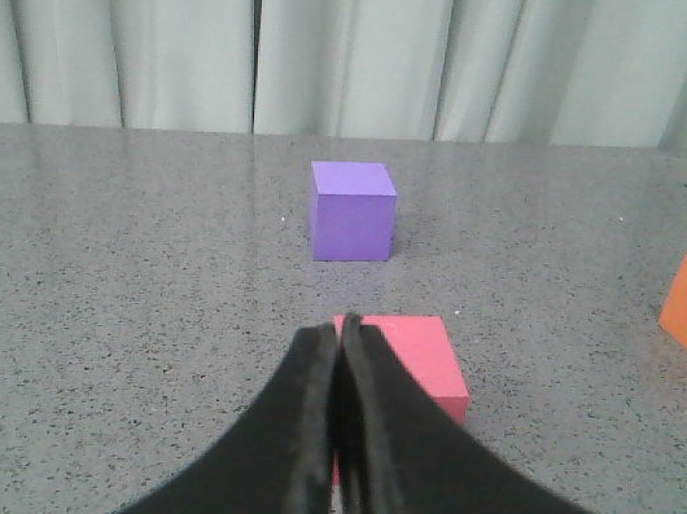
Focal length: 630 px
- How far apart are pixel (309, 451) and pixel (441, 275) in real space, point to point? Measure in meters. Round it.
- about 0.43 meters
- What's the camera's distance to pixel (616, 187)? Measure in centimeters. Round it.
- about 67 centimeters
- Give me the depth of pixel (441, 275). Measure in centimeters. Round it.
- about 50 centimeters
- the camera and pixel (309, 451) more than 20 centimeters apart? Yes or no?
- no
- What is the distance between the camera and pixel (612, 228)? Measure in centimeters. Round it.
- about 59 centimeters
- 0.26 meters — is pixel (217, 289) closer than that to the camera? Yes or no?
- no
